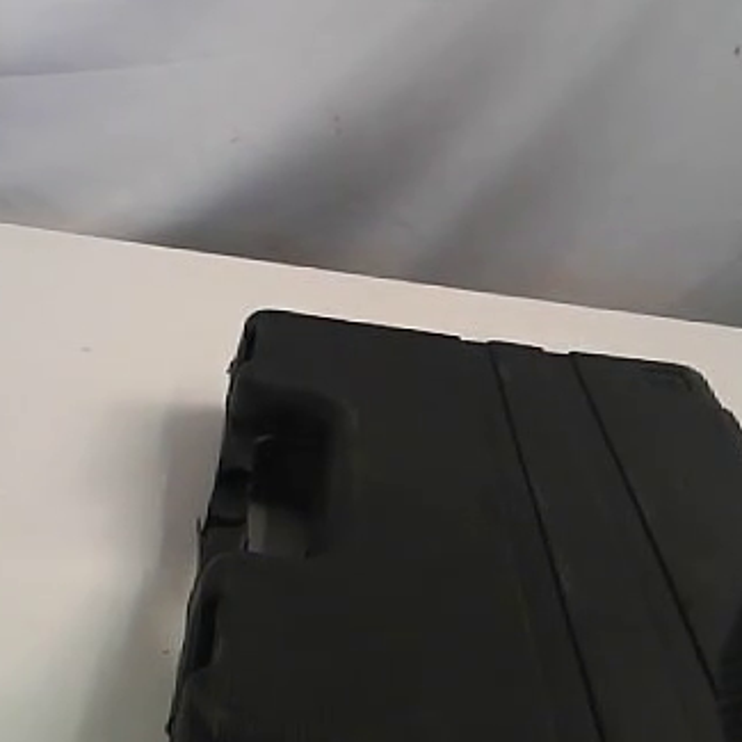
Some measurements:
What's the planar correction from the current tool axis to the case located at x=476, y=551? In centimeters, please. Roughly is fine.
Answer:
You'd move 7 cm to the right and 11 cm down.
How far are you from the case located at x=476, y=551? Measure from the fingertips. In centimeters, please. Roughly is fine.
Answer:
26 cm in a straight line.
